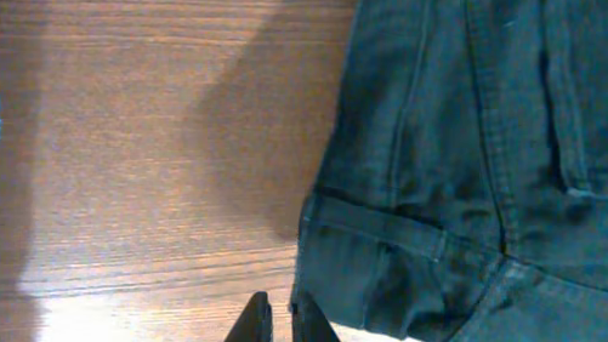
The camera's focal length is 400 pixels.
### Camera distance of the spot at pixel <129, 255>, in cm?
26.2

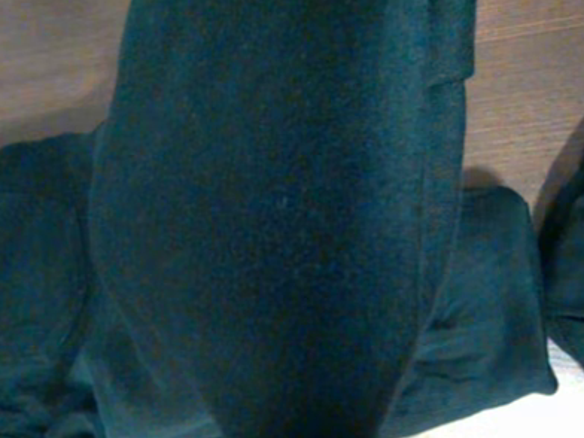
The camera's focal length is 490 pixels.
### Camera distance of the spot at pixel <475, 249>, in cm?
35.3

